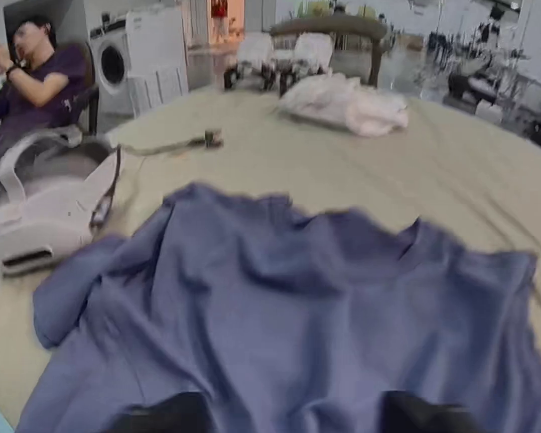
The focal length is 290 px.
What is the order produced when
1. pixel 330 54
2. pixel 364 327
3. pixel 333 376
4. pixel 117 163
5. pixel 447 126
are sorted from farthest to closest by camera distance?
pixel 330 54 → pixel 447 126 → pixel 117 163 → pixel 364 327 → pixel 333 376

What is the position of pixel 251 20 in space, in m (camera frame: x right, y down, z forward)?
(-0.549, -4.908, 6.110)

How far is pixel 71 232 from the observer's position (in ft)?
0.845

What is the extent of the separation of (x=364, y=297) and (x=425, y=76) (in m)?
5.330

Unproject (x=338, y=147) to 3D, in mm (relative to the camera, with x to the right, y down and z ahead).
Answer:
(114, -121, 477)

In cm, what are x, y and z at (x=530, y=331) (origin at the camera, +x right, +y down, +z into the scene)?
(26.2, 10.3, 18.8)

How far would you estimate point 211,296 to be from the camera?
22.0 cm

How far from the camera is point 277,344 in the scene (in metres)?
0.197

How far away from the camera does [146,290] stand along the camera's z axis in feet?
0.767

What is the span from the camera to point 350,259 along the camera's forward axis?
25.5 cm

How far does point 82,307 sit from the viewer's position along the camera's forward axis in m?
0.212

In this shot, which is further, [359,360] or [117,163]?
[117,163]

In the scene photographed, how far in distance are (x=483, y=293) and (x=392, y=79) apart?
14.092 feet

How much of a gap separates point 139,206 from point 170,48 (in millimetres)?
2269

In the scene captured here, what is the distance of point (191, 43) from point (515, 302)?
7.909 m

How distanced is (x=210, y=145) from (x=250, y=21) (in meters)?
7.604

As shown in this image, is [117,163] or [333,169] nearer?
[117,163]

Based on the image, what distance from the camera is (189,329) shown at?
203mm

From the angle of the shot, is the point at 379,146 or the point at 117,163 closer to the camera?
the point at 117,163

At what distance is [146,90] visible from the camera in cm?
162.6

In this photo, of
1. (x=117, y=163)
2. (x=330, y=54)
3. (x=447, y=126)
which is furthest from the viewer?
(x=330, y=54)

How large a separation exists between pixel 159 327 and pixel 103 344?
5.3 cm

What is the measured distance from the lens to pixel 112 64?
190.6cm
